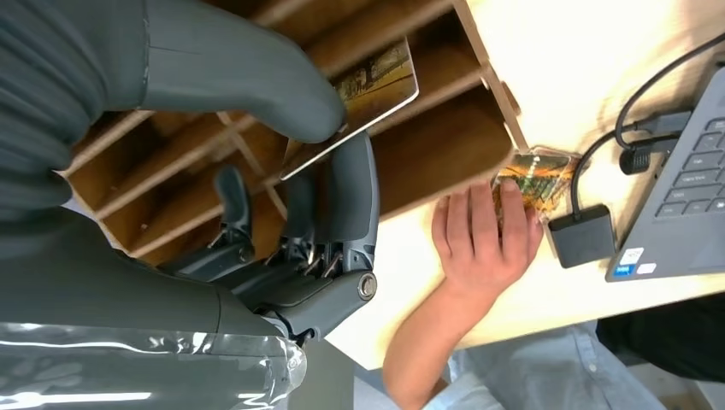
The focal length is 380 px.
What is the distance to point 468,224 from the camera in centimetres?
36.1

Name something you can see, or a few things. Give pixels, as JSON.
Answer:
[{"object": "card", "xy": [379, 84]}]

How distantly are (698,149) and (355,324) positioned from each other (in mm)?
401

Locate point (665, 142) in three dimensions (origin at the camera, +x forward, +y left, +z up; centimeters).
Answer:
(31.0, -24.8, 5.1)

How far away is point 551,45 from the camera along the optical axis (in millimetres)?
276

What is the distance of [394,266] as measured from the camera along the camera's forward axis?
436 millimetres

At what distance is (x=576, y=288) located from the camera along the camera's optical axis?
46.2 cm

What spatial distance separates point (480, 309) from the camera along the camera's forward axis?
1.354 feet

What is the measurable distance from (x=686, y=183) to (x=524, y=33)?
214 millimetres

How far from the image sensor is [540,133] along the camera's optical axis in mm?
324

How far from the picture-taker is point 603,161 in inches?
13.52

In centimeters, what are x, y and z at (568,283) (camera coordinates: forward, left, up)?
(45.7, -24.8, -9.5)

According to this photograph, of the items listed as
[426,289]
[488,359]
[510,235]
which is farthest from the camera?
[488,359]

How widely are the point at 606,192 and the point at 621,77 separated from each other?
0.121 metres

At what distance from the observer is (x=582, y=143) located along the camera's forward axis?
0.329 m

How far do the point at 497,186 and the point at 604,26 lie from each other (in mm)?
148

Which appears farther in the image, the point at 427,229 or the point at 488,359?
the point at 488,359
